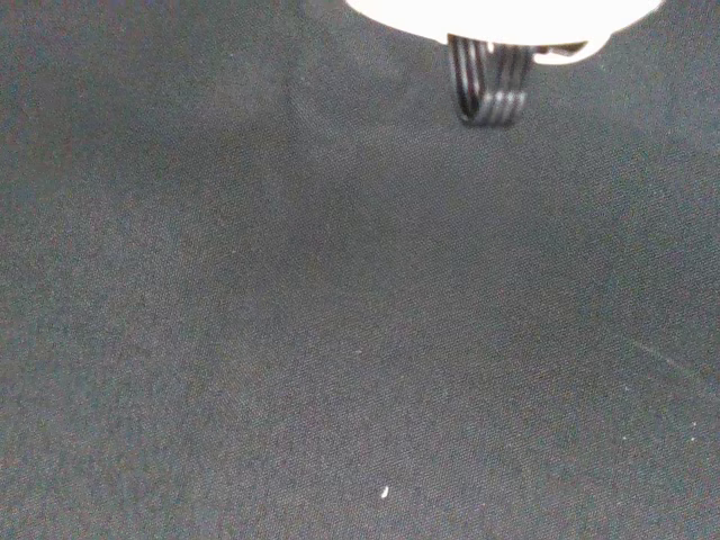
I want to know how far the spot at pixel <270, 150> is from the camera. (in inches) 8.2 inches
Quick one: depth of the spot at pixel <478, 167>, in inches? 8.2 inches
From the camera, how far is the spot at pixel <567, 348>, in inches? 8.1 inches
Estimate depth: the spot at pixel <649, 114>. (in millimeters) 207 millimeters
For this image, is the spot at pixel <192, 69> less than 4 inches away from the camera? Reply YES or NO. NO
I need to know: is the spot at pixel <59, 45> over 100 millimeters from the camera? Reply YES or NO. YES
